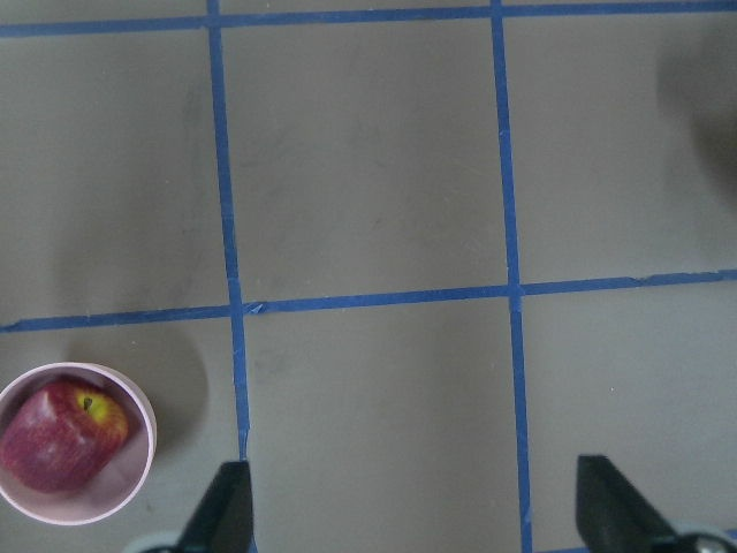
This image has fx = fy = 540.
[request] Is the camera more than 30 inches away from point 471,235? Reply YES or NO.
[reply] NO.
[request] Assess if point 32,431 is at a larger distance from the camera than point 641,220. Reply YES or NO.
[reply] NO.
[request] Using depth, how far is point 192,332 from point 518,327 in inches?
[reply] Close to 10.8 inches.
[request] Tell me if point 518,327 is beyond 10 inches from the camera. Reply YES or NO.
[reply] YES.
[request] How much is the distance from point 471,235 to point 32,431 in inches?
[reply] 14.2 inches or so.
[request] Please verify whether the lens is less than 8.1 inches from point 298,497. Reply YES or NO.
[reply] NO.
